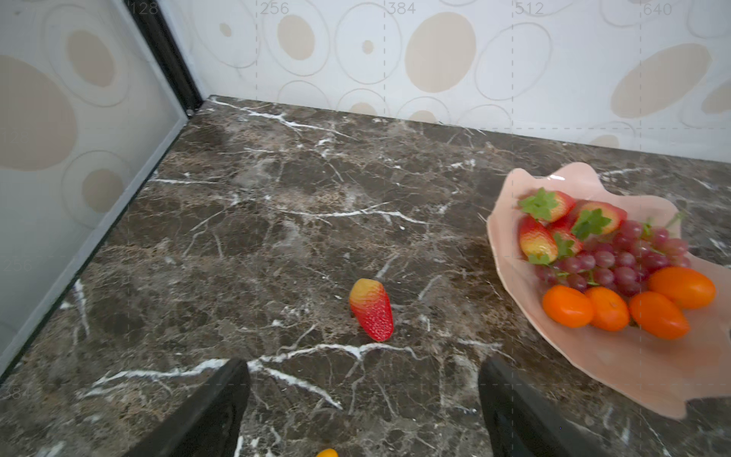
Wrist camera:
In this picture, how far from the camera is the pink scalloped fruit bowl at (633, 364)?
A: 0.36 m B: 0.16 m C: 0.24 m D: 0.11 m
C
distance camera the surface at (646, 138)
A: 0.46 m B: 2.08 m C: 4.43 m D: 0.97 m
A
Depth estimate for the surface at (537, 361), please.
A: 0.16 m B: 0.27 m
B
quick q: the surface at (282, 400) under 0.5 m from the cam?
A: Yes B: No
A
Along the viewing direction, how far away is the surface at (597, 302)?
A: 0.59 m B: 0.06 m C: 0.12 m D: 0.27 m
D
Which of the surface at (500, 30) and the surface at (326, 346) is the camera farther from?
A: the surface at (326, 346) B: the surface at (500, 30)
B
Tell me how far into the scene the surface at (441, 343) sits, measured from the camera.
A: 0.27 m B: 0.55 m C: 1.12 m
A
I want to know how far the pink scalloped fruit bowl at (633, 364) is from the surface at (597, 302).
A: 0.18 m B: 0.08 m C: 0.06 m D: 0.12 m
C
